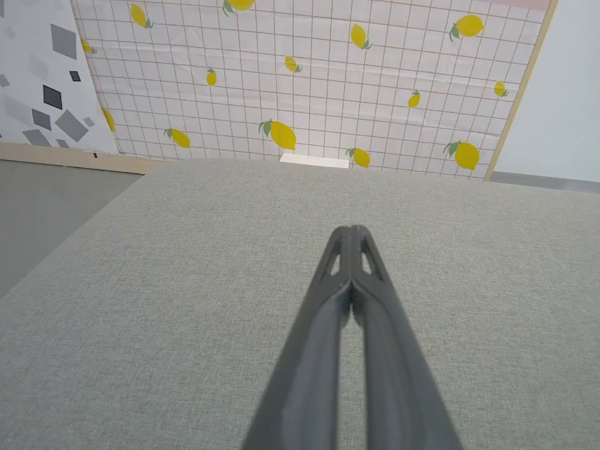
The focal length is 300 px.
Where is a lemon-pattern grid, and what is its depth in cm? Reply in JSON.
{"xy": [365, 82], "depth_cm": 87.3}
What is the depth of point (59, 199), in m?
0.985
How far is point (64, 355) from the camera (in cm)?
21.3
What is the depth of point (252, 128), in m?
0.973
